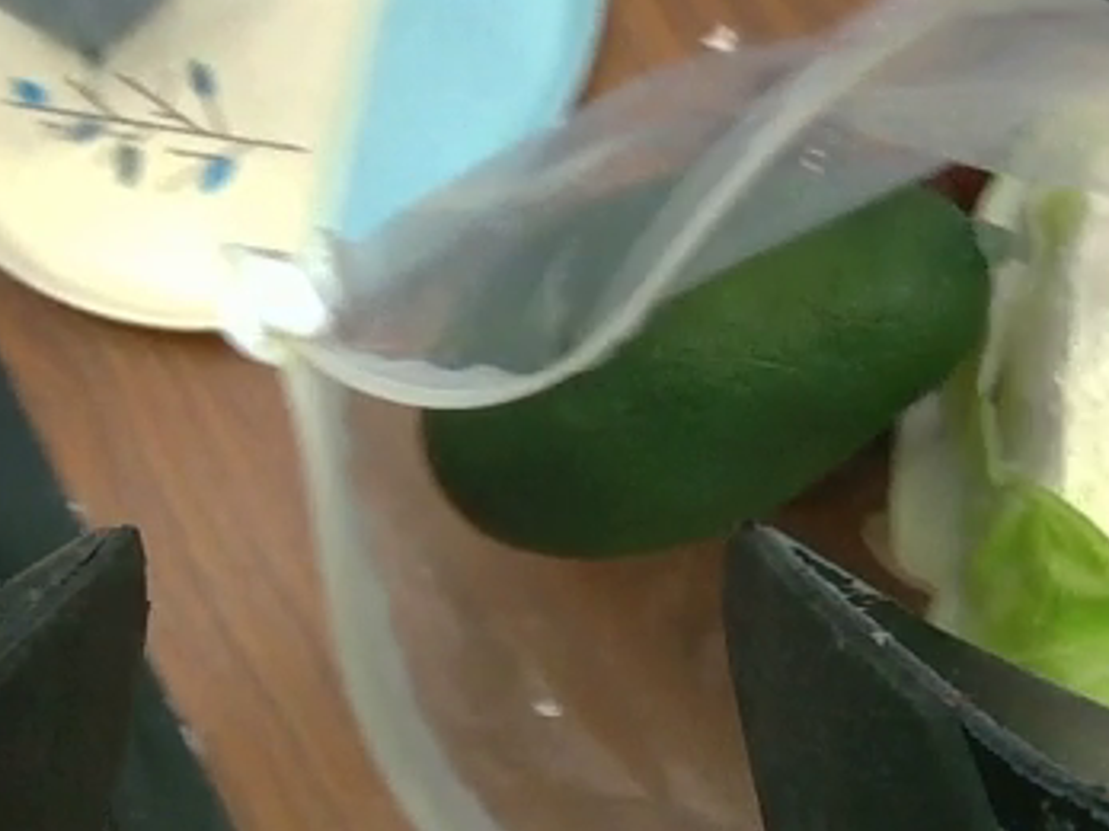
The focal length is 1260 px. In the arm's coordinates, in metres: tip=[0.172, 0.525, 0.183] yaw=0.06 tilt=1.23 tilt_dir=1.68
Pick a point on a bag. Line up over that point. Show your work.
Bag: pixel (538, 701)
Where the gripper would land: (527, 710)
Gap right in the picture ≈ 0.003 m
Gap up in the picture ≈ 0.002 m
Picture right, in the arm's axes = (cos(yaw), sin(yaw)) = (cos(0.06), sin(0.06)) = (0.998, 0.060)
Picture up, in the arm's axes = (-sin(yaw), cos(yaw)) = (-0.060, 0.998)
Move = gap right * picture right + gap up * picture up = 0.003 * (0.998, 0.060) + 0.002 * (-0.060, 0.998) = (0.003, 0.002) m
Goal = tip + move = (0.172, 0.525) + (0.003, 0.002) = (0.175, 0.527) m
Length of the move = sqrt(0.003^2 + 0.002^2) = 0.004 m
Lined up before moving (within 0.02 m)? 0.004 < 0.02, so yes
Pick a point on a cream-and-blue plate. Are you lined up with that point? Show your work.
Cream-and-blue plate: pixel (385, 7)
Where the gripper would land: (527, 710)
Gap right in the picture ≈ -0.034 m
Gap up in the picture ≈ 0.191 m
Picture right, in the arm's axes = (cos(yaw), sin(yaw)) = (cos(0.06), sin(0.06)) = (0.998, 0.060)
Picture up, in the arm's axes = (-sin(yaw), cos(yaw)) = (-0.060, 0.998)
Move = gap right * picture right + gap up * picture up = -0.034 * (0.998, 0.060) + 0.191 * (-0.060, 0.998) = (-0.045, 0.189) m
Goal = tip + move = (0.172, 0.525) + (-0.045, 0.189) = (0.127, 0.714) m
Length of the move = sqrt((-0.045)^2 + 0.189^2) = 0.194 m
Lined up (within 0.02 m)? 0.194 >= 0.02, so no
